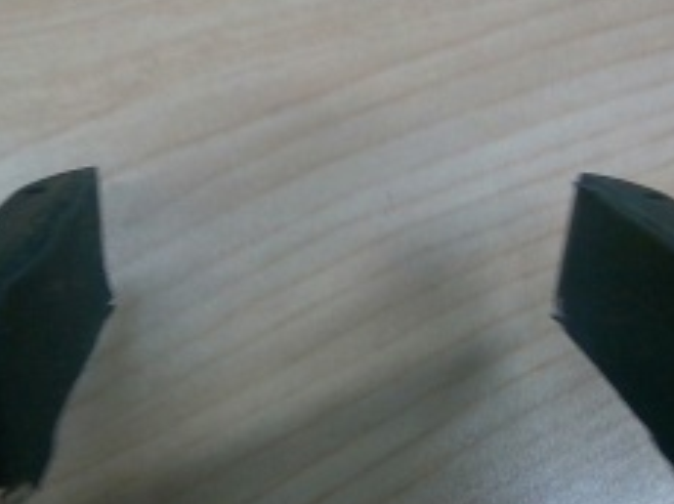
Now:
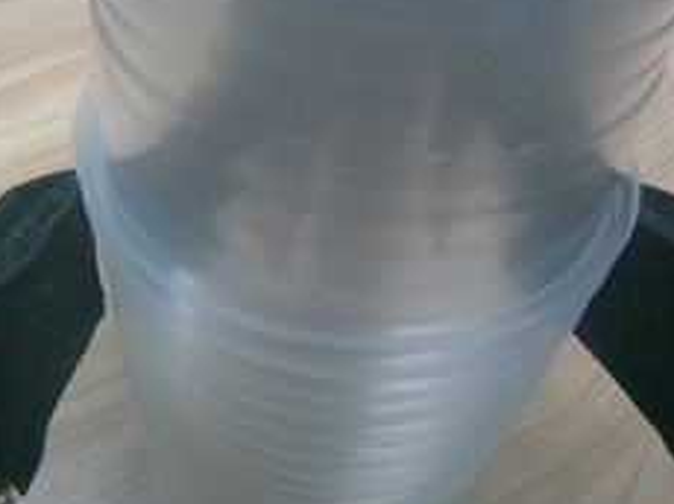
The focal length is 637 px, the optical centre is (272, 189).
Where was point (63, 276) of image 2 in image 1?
on the gripper
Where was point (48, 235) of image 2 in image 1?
on the gripper
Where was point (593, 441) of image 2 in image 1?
out of view
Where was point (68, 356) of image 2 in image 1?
on the gripper
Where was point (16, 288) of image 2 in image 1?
on the gripper
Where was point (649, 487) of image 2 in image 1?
out of view
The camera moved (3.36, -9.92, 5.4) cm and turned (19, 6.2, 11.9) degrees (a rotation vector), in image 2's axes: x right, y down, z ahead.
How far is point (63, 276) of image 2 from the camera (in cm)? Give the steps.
Match in image 1: it moves with the camera, so can't triangulate
Depth ≈ 8.5 cm
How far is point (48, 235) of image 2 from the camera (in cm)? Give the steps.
Match in image 1: it moves with the camera, so can't triangulate
Depth ≈ 8.2 cm
